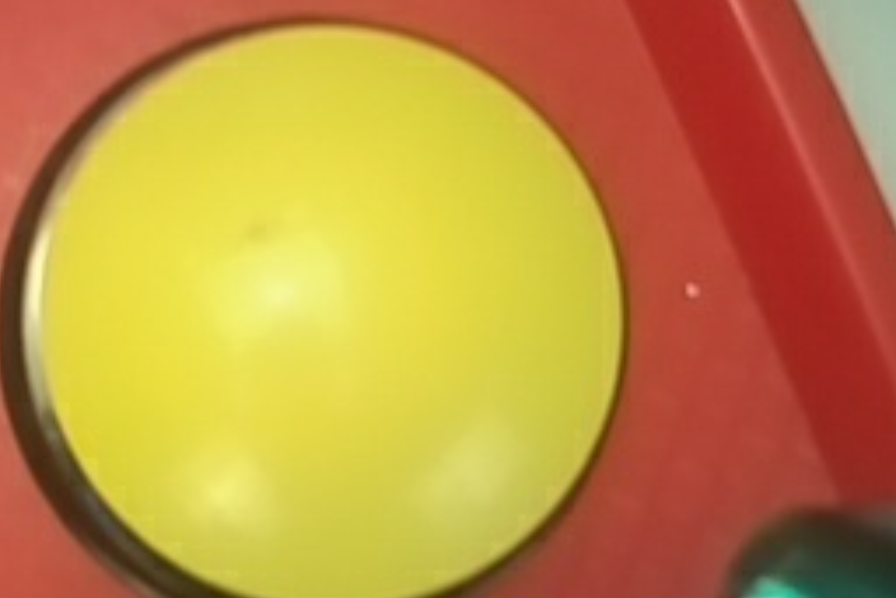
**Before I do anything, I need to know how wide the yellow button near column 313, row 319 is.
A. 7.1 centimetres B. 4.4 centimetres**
A.

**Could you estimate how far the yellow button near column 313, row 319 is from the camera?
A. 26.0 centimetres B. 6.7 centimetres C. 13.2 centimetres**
C.

